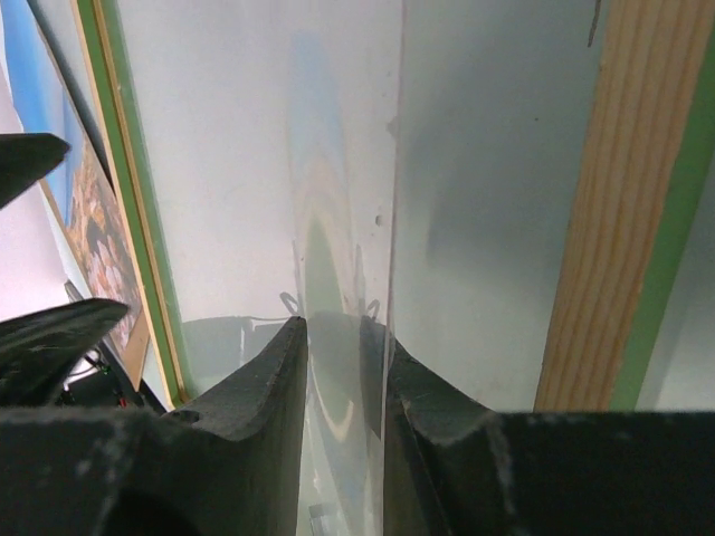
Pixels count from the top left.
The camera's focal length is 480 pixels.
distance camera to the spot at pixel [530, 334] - 13 centimetres
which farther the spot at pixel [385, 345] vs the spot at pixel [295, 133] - the spot at pixel [295, 133]
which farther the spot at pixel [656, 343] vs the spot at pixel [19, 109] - the spot at pixel [19, 109]
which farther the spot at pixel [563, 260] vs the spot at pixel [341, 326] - the spot at pixel [341, 326]
